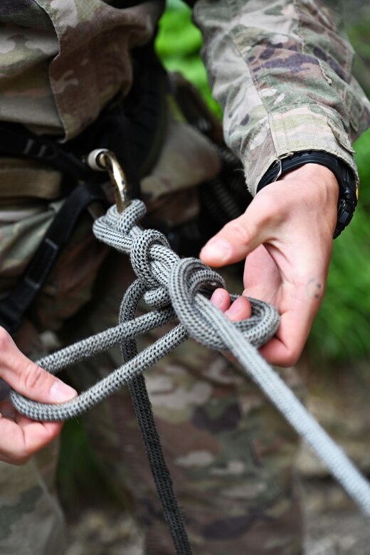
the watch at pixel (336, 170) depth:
55.9 centimeters
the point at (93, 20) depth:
61.9 centimeters
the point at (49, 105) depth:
65.7 centimeters
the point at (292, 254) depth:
52.0 centimeters
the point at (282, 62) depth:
61.4 centimeters
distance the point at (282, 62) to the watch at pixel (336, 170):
10.1 centimeters
